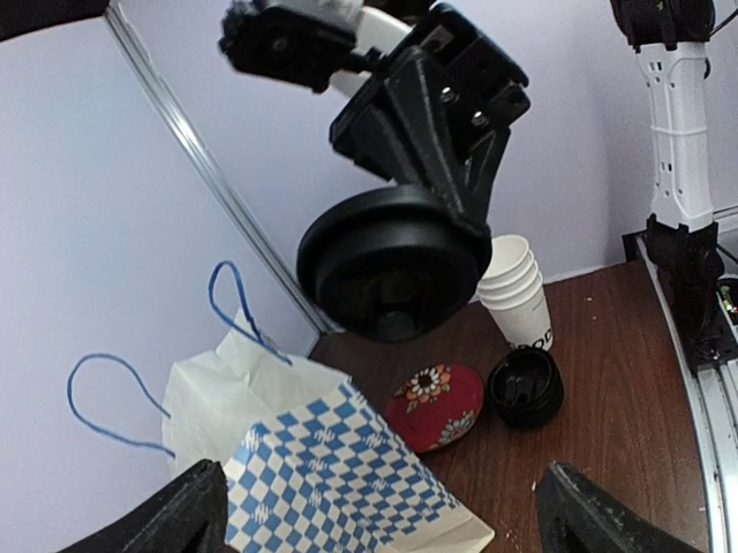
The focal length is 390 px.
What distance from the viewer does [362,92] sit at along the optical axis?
0.18 m

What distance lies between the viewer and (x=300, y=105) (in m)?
0.64

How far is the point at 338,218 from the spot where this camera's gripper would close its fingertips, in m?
0.09

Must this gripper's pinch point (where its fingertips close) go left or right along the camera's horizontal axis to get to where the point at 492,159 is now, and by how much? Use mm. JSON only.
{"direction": "right", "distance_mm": 50}

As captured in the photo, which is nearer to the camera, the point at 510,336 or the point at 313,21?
the point at 313,21

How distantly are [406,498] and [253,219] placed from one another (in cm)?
71.8

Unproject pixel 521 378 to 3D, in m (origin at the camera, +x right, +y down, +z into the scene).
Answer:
(0.174, 0.111, 0.446)

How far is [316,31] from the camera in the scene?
0.13 metres

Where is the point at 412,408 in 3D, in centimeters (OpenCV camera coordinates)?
(4.8, 17.8, 55.3)

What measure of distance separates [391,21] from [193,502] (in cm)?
20.5

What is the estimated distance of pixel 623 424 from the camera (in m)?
0.35

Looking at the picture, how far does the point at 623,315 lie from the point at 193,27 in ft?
3.00

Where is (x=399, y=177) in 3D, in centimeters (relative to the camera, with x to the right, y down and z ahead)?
(0.8, -4.6, 15.7)

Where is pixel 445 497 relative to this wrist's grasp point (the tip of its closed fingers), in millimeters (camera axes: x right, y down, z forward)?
(53, 117, 188)

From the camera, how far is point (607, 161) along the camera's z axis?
0.53 meters

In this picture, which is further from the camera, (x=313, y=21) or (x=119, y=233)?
(x=119, y=233)

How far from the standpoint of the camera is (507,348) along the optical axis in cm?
55.7

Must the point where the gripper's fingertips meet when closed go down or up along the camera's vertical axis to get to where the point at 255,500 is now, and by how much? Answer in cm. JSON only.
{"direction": "down", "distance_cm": 8.1}

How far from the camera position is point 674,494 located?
26.0 cm

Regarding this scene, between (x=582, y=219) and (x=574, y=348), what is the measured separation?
0.25 meters

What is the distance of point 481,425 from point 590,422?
14.3cm

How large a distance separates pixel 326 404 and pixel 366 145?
146mm

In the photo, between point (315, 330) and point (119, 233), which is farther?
point (315, 330)

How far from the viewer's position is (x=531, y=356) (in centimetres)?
44.1

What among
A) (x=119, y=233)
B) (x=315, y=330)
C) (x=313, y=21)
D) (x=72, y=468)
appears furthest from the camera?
(x=315, y=330)

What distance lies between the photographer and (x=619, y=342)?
0.44 m

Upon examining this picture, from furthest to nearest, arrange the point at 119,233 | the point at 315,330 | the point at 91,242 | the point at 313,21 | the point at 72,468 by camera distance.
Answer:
1. the point at 315,330
2. the point at 119,233
3. the point at 91,242
4. the point at 72,468
5. the point at 313,21
